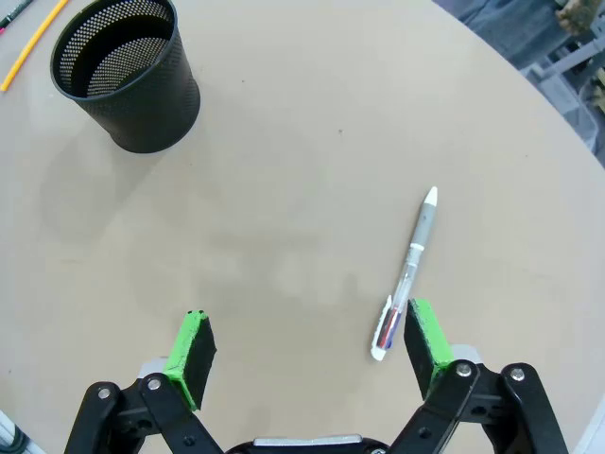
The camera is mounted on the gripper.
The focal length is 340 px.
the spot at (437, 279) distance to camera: 26 cm
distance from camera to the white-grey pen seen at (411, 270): 26 cm
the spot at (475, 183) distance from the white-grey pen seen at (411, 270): 10 cm
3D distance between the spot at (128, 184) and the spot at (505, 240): 32 cm
